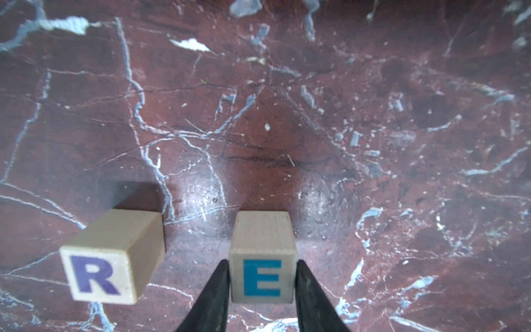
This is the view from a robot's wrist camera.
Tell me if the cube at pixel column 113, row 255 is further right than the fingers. No
